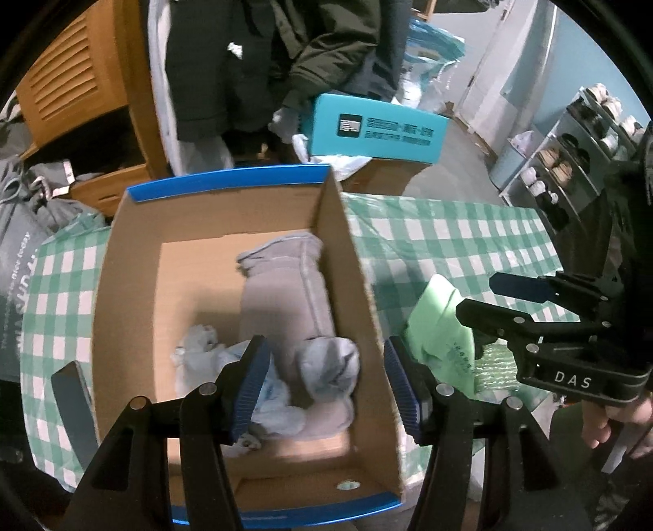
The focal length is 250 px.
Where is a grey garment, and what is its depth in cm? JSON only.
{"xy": [284, 303], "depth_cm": 22.8}
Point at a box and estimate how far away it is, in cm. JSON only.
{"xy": [343, 124], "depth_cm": 44.1}
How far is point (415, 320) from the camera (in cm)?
30.3
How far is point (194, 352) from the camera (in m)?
0.205
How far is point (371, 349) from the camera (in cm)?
17.7
